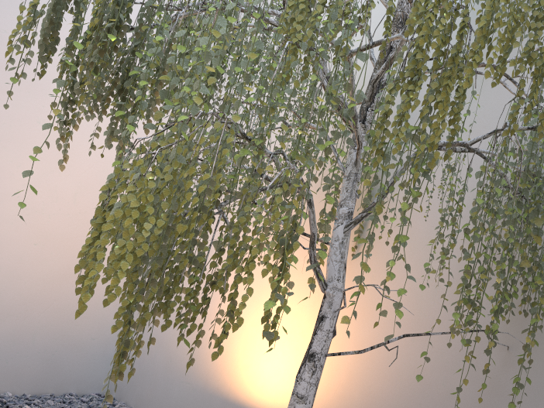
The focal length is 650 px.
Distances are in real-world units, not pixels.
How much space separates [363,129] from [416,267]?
2.52 feet

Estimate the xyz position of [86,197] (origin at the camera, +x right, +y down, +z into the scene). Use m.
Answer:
(-1.10, -0.03, 4.63)

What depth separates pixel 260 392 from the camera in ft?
12.1

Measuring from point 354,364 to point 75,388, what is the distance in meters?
2.20

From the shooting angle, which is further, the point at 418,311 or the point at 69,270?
the point at 69,270

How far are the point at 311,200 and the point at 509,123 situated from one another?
77 centimetres

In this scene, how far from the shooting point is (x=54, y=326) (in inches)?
181

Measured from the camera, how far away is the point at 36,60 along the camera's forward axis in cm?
441

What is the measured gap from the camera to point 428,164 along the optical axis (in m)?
1.96

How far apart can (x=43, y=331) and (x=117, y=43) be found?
2713mm

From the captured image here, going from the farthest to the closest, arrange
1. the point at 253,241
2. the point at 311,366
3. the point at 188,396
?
the point at 188,396 → the point at 311,366 → the point at 253,241

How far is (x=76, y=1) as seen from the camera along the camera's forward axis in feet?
8.14

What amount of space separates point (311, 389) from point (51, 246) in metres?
2.41

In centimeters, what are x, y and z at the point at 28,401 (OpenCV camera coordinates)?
(-134, 116, 433)

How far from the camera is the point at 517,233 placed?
2026mm

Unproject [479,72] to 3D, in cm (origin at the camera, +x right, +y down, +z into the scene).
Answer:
(80, -55, 259)

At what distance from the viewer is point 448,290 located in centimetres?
289

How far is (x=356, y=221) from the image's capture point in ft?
8.75

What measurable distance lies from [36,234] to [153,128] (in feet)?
8.19

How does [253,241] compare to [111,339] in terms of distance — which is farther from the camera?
[111,339]

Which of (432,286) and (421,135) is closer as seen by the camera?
(421,135)

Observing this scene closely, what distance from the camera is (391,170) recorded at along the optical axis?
3347mm

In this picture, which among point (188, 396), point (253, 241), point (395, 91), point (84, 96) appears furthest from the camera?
point (188, 396)
